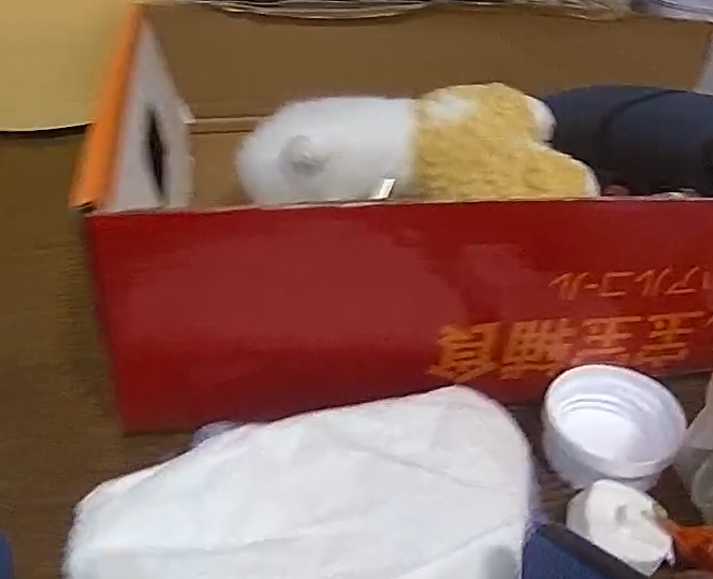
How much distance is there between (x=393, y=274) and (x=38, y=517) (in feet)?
0.359

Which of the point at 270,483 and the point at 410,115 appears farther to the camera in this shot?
the point at 410,115

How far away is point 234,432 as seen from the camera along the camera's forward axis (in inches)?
7.60

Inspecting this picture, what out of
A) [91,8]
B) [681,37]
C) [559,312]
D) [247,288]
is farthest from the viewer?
[681,37]

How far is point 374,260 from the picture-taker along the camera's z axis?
192 millimetres

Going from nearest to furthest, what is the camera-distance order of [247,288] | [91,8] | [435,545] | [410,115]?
[435,545] < [247,288] < [410,115] < [91,8]

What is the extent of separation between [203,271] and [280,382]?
0.135ft

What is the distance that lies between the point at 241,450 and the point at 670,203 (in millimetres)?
126

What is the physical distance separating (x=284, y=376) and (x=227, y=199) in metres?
0.144

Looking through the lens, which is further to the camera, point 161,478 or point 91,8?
point 91,8

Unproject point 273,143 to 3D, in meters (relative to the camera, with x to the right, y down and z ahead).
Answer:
(-0.029, -0.053, 0.284)

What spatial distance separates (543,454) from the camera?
8.41 inches

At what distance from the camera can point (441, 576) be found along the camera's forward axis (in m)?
0.160

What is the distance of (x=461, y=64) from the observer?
405 millimetres

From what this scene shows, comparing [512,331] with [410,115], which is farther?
[410,115]

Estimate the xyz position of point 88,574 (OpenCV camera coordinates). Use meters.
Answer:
(-0.057, 0.062, 0.160)

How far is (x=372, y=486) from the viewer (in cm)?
17.9

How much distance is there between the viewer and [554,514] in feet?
0.643

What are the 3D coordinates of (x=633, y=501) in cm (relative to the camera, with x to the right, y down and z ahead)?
(7.0, 5.1, 18.7)

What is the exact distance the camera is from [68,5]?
1.212 ft

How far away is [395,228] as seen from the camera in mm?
188

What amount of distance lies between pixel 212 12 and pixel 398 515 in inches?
10.92

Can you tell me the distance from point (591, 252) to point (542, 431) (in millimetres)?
49
